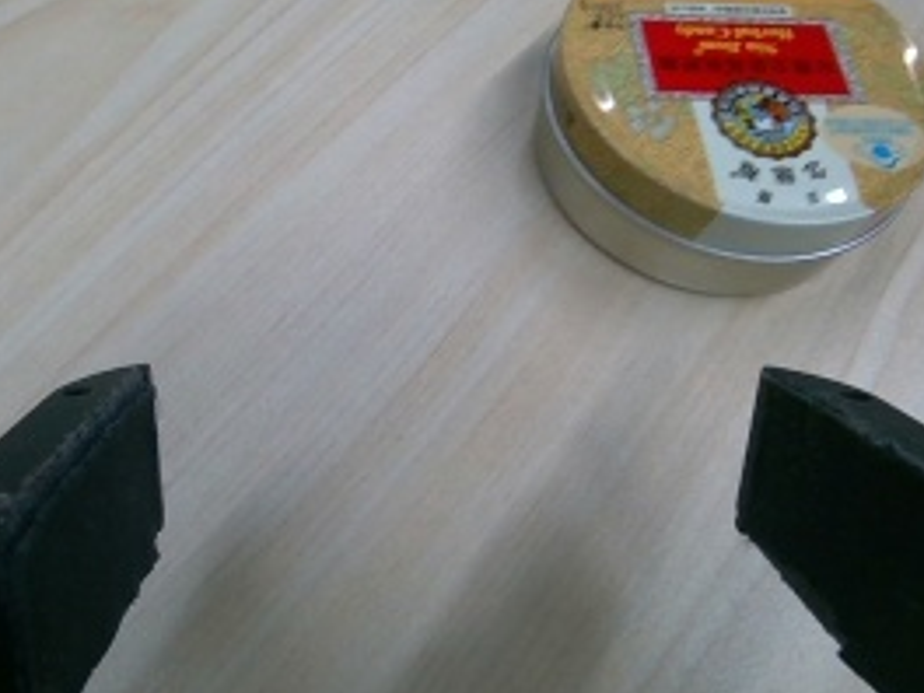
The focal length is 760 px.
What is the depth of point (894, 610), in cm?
7.2
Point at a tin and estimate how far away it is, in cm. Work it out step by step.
Position in the image: (740, 110)
Endpoints: (556, 32), (901, 204)
Apparent size = √((901 - 556)² + (204 - 32)²) = 385 px
True size ≈ 6.6 cm
Depth = focal length × true size / apparent size = 760 × 6.6 / 385 = 13.0 cm
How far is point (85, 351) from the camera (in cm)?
13.4
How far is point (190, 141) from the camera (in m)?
0.154
